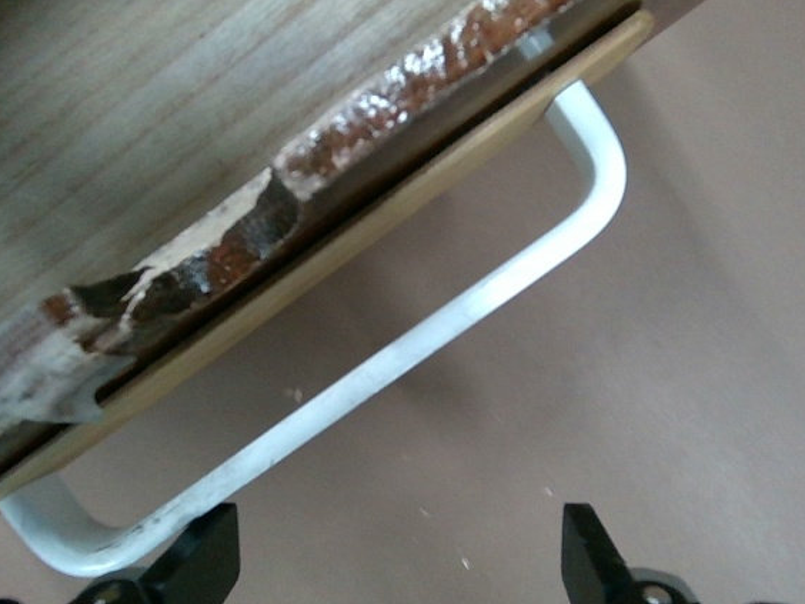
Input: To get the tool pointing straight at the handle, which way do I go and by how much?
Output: 8.9 cm to the left / 1.6 cm up
